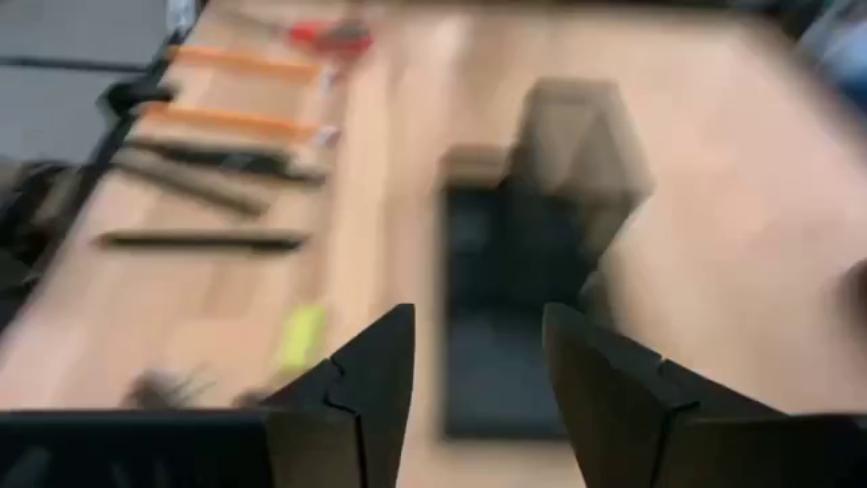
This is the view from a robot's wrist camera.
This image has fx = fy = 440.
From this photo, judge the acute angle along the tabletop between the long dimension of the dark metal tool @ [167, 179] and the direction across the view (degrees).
20

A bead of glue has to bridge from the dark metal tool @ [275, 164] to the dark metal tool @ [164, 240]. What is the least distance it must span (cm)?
5.4

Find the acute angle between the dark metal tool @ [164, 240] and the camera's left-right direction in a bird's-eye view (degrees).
4

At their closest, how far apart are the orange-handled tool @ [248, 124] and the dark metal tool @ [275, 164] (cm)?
2.2

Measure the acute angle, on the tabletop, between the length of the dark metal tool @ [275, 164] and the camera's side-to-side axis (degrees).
7

